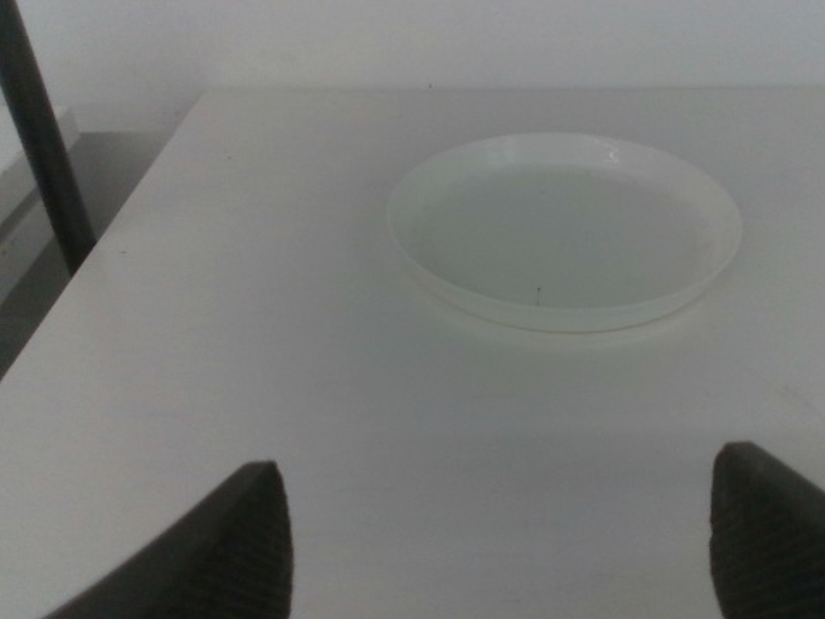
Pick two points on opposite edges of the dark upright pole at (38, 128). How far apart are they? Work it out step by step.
Physical size ≈ 1.9 cm
Edge pixels: (19, 136), (57, 122)
Size in the image = √((57 − 19)² + (136 − 122)²) = 40 px
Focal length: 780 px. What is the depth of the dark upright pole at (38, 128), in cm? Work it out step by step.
Depth = focal length × physical size / size in the image = 780 × 1.9 / 40 = 37.0 cm
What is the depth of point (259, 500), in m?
0.103
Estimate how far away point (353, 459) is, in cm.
29.3
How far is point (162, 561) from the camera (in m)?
0.086
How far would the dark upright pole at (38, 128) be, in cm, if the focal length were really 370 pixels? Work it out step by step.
Depth = focal length × physical size / size in the image = 370 × 1.9 / 40 = 17.6 cm
